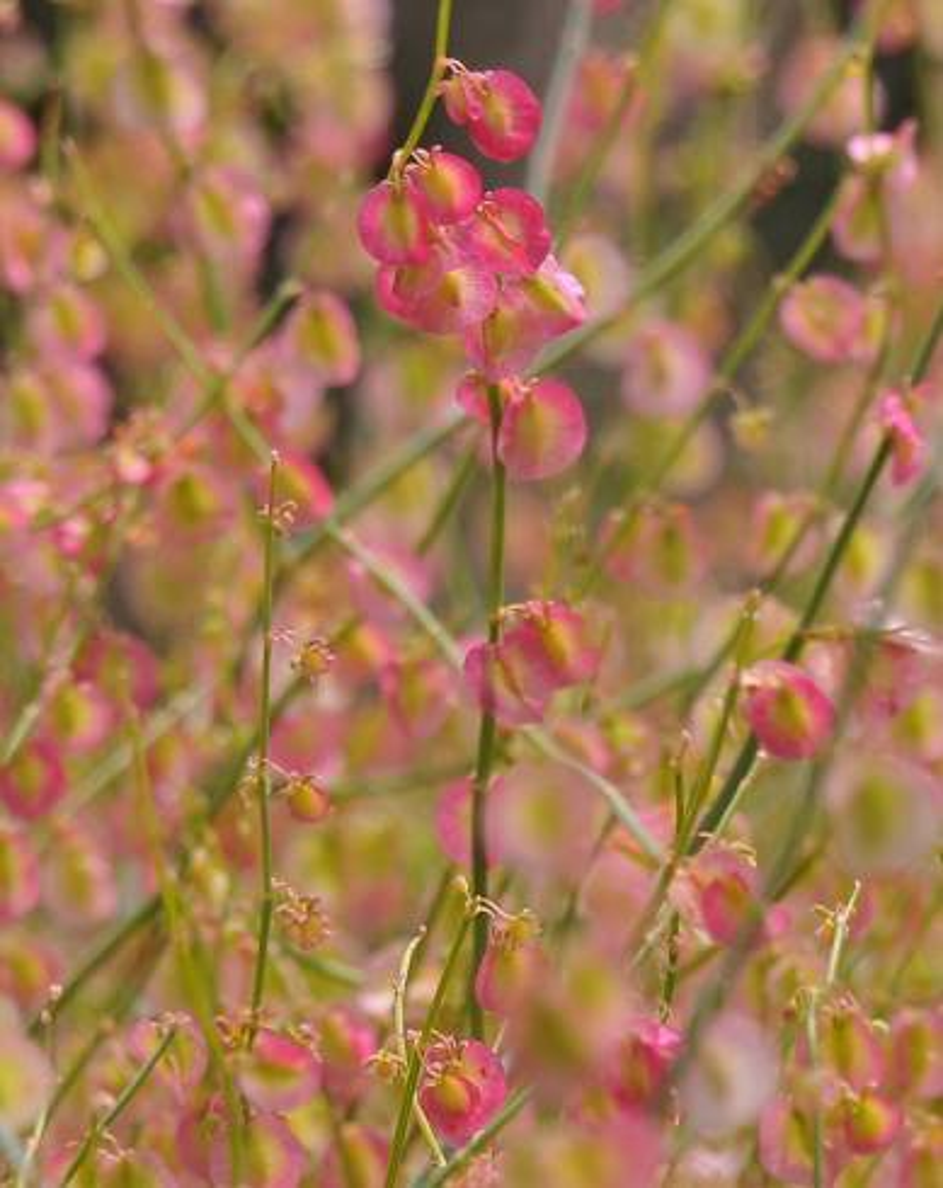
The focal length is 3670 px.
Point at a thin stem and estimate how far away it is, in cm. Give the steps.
Pixel: (488, 711)
Opposite edges: (473, 1031), (498, 391)
Size in pixels = √((498 − 473)² + (1031 − 391)²) = 640 px
Physical size ≈ 7.5 cm
Distance from the camera = focal length × physical size ÷ size in pixels = 3670 × 7.5 ÷ 640 = 43.0 cm
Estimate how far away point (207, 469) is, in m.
0.536
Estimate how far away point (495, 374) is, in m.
0.407
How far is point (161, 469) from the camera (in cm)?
52.7
